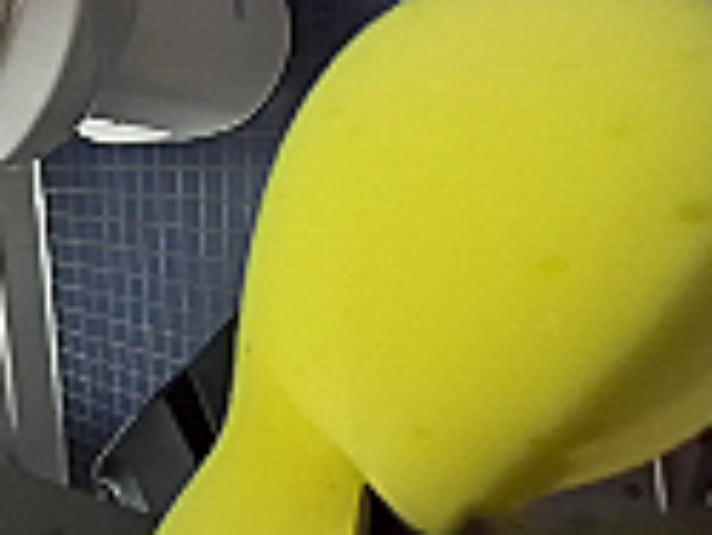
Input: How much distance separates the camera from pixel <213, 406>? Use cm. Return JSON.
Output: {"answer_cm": 58.1}
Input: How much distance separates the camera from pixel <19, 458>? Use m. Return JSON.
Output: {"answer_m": 1.107}
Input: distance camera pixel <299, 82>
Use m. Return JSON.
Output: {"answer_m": 0.724}
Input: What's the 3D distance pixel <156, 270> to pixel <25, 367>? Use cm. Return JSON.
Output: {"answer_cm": 46.5}
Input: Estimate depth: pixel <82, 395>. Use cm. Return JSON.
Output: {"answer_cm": 113.9}
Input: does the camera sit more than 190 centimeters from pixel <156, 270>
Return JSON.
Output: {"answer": false}
